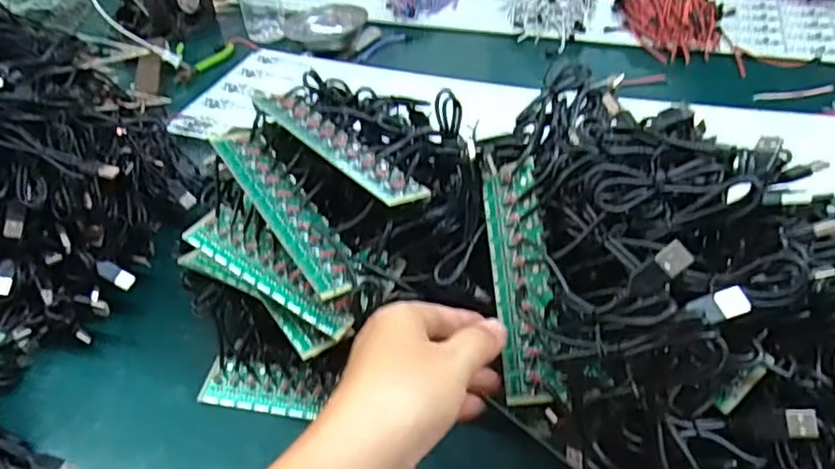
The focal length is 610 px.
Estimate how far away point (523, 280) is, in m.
0.36
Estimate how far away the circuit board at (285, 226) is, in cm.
40.3
